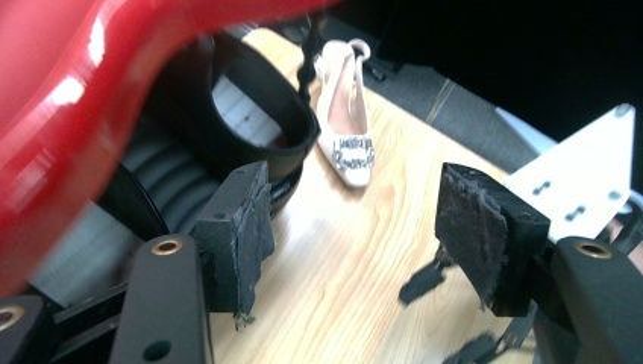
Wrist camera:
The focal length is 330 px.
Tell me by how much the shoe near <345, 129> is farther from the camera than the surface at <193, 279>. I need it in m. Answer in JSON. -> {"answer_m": 0.410}
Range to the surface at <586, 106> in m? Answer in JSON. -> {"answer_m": 1.163}
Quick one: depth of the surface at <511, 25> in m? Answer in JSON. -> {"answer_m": 1.098}
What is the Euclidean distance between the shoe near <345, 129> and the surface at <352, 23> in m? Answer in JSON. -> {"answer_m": 1.127}
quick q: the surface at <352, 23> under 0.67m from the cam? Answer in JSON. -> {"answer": false}
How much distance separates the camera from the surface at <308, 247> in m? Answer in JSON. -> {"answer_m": 0.411}
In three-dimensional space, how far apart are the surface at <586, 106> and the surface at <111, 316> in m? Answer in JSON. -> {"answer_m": 1.504}
